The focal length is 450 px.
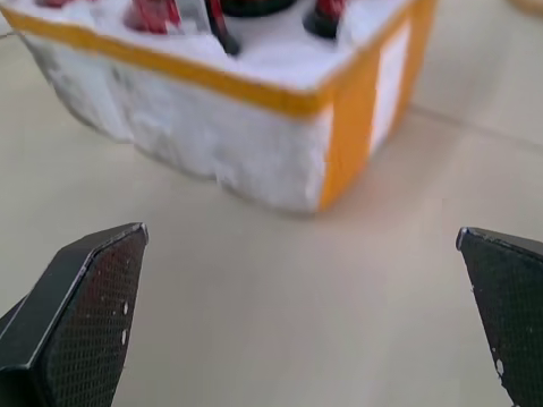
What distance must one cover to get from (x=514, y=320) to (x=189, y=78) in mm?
179

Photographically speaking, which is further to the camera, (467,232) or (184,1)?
(184,1)

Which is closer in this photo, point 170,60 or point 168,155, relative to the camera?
point 170,60

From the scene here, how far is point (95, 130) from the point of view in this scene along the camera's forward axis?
35.0 centimetres

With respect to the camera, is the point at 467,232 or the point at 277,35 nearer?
the point at 467,232

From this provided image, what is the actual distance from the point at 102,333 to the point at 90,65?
23.5 centimetres

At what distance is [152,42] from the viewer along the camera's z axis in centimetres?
22.4

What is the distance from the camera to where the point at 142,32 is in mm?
243

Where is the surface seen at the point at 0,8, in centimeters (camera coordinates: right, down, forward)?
(-17.7, -12.8, 28.1)

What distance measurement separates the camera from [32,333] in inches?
2.26

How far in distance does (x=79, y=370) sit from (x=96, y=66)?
0.238 m

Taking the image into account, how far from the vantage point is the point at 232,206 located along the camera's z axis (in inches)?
11.34

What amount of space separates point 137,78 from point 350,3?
120 millimetres

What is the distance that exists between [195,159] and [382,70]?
0.383ft

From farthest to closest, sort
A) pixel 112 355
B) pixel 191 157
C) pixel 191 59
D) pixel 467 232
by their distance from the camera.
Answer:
pixel 191 157 > pixel 191 59 > pixel 467 232 > pixel 112 355

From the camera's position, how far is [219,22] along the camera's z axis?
25.7 centimetres

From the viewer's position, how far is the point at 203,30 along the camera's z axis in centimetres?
24.5

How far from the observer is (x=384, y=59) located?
23.2 cm

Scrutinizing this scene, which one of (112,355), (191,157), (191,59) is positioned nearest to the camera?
(112,355)

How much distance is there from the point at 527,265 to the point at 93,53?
0.249m

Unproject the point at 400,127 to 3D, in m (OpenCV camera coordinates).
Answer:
(0.092, -0.054, 0.330)

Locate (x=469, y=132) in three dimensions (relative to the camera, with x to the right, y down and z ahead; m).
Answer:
(0.138, -0.050, 0.324)

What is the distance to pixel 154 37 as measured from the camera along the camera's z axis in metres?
0.227
